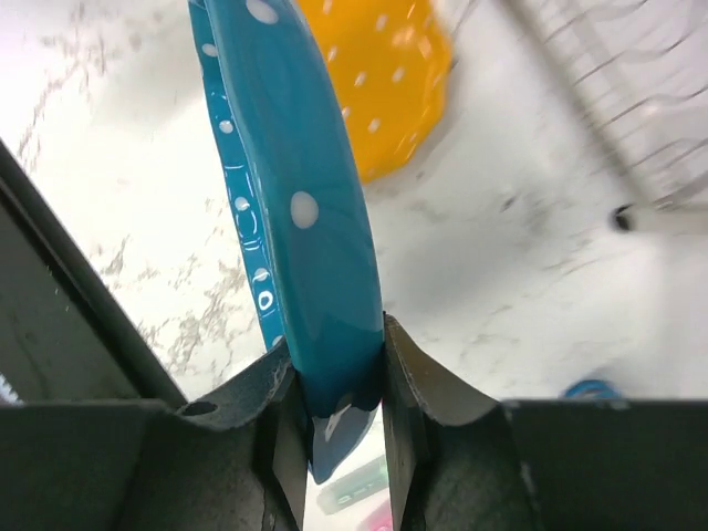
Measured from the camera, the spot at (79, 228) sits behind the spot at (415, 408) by 353 mm.
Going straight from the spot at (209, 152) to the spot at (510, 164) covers 280 mm.
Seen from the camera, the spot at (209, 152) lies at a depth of 410 mm.
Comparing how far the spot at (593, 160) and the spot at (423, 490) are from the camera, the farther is the spot at (593, 160).
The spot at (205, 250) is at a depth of 419 mm.
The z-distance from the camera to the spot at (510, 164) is 390 mm.
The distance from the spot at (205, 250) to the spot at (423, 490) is 390 mm.
